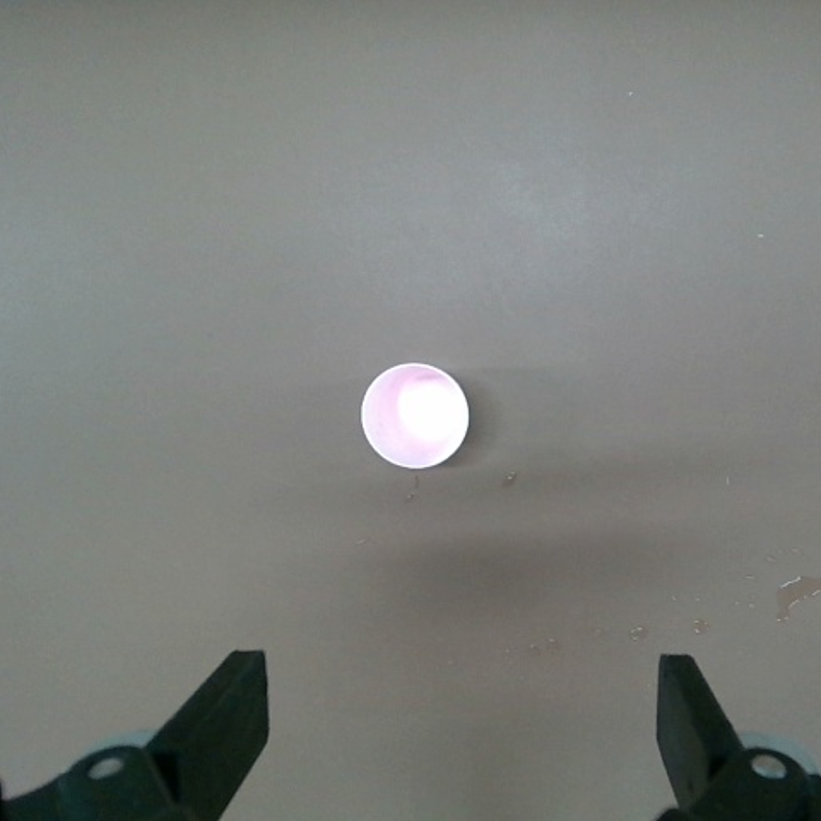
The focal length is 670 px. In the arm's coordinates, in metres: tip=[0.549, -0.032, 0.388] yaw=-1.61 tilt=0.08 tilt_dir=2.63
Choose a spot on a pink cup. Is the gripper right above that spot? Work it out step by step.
Pink cup: pixel (413, 406)
Spot straight below the gripper: (514, 415)
Offset right in the image ~ -0.083 m
Offset up in the image ~ 0.012 m
Image right, in the arm's axes = (cos(yaw), sin(yaw)) = (cos(-1.61), sin(-1.61)) = (-0.039, -0.999)
Image up, in the arm's axes = (-sin(yaw), cos(yaw)) = (0.999, -0.039)
Move = offset right * image right + offset up * image up = -0.083 * (-0.039, -0.999) + 0.012 * (0.999, -0.039) = (0.015, 0.082) m
Goal = tip + move = (0.549, -0.032) + (0.015, 0.082) = (0.564, 0.050) m
Distance to move = sqrt(0.015**2 + 0.082**2) = 0.083 m
Lined up (within 0.02 m)? 0.083 >= 0.02, so no
